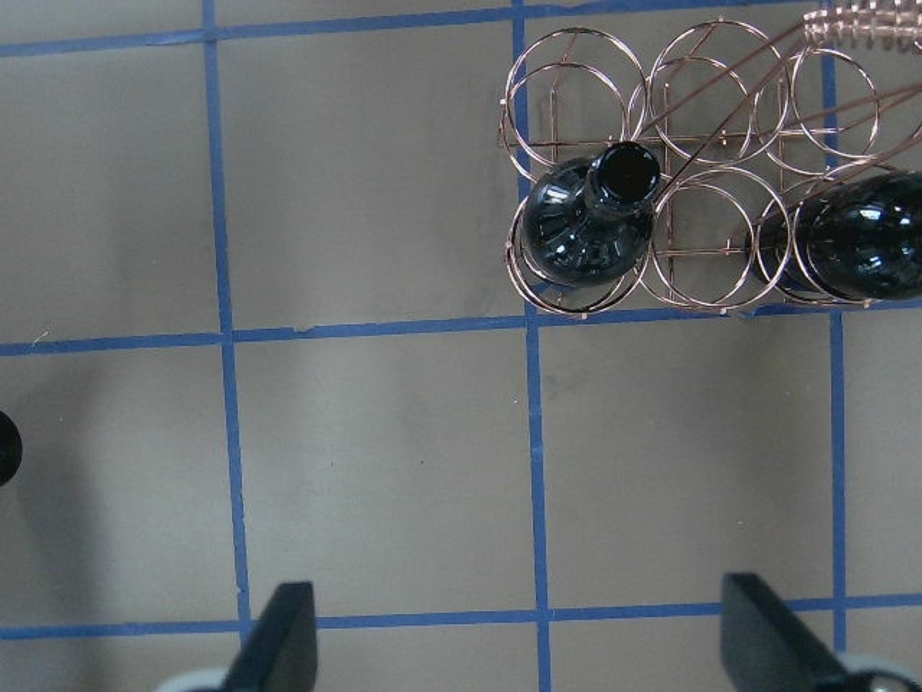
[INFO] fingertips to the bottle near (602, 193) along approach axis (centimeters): 12.2
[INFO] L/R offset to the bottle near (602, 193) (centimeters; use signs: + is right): 4.4
